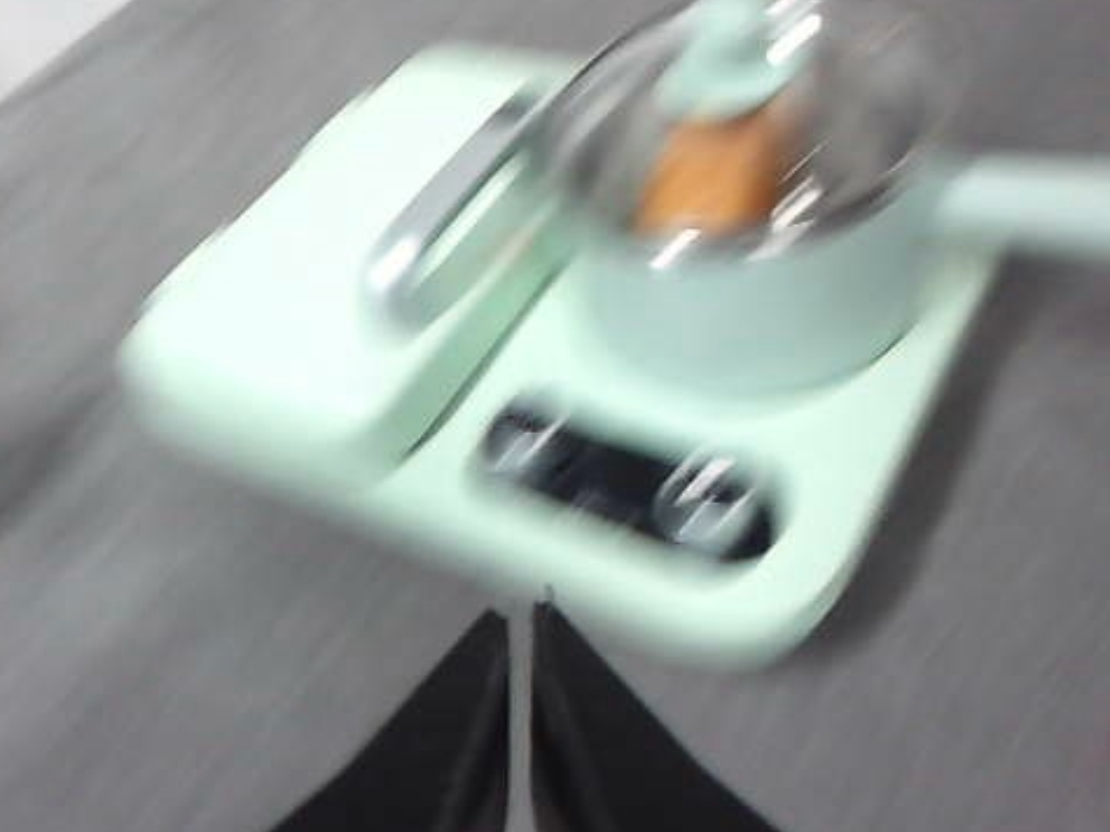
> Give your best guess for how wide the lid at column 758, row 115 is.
10.0 centimeters
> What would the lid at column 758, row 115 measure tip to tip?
15.7 centimeters
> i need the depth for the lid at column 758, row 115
41.5 centimeters
